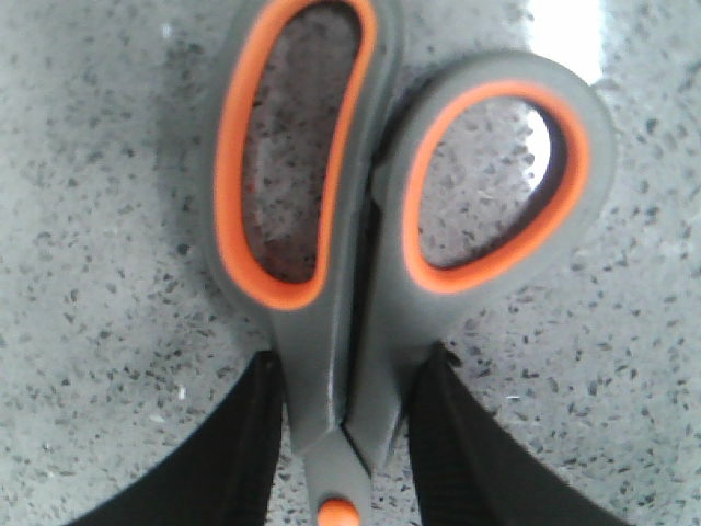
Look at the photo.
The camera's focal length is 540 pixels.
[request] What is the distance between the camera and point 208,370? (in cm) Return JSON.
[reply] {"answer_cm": 13.2}
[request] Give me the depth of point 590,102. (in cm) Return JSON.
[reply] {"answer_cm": 10.1}
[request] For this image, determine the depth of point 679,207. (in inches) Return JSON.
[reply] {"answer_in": 4.2}
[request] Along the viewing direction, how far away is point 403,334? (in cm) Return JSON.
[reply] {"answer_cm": 10.8}
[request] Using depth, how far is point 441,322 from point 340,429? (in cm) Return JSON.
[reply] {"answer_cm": 3.0}
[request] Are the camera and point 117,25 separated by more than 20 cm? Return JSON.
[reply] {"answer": false}
